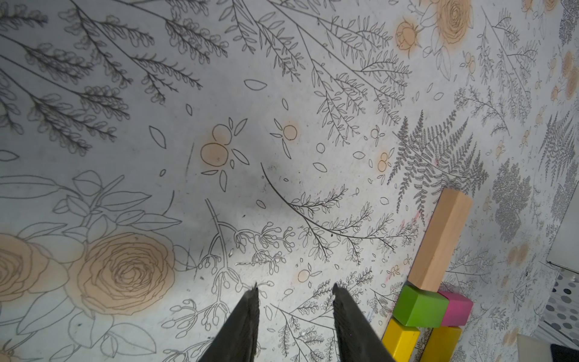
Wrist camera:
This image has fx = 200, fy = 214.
> Distance the end effector must still advance to draw level with the yellow block seen at (401, 336)? Answer in mm.
42 millimeters
> You're looking through the wrist camera. How would you move to aim straight at the yellow block seen at (401, 336)? Answer in mm.
98 millimeters to the right, 110 millimeters down
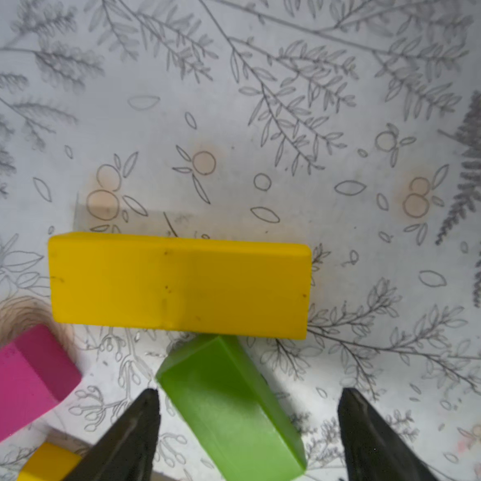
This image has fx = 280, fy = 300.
> Distance the end effector must still advance to draw level with the pink block seen at (30, 375)? Answer in mm.
10 millimeters
> You're looking through the wrist camera. How would you move to aim straight at the green block seen at (213, 383)? Answer in mm.
14 millimeters to the left, 1 millimeter up
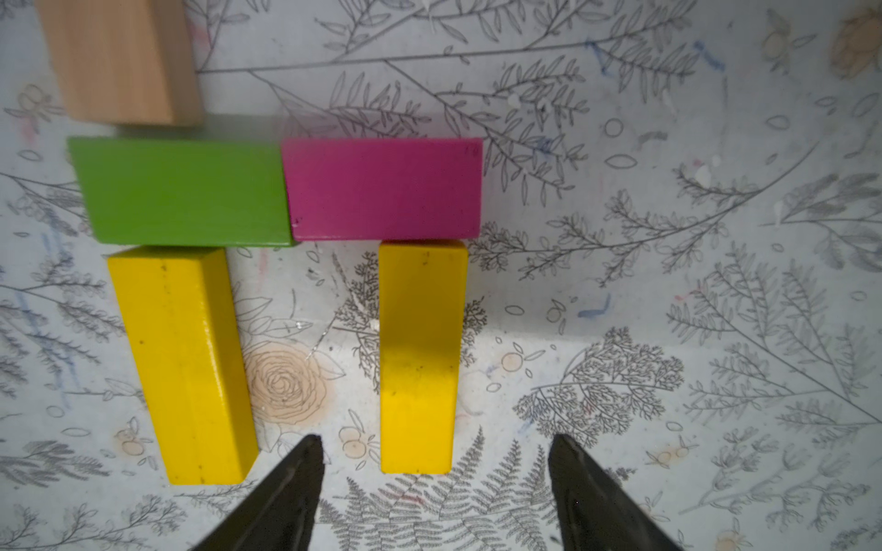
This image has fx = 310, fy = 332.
> Distance the end effector must still advance to draw level with the green block seen at (166, 192)? Answer in mm.
31 millimeters
> You're looking through the wrist camera. How would you move to aim straight at the pink block seen at (365, 188)? Answer in mm.
23 millimeters to the left, 67 millimeters up
